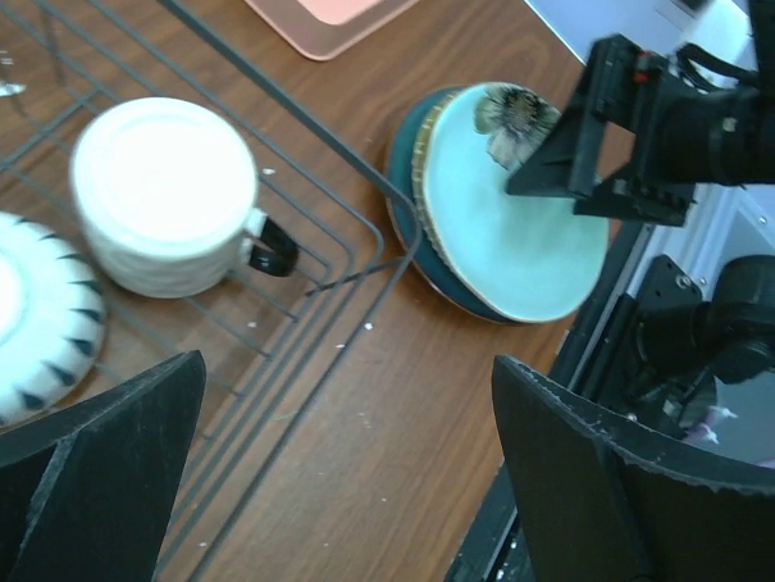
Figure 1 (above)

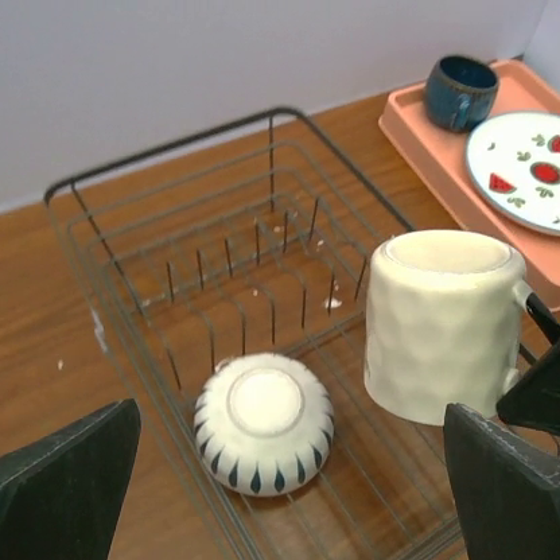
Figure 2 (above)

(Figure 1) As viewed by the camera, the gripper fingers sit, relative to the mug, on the right.
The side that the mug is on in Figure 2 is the right.
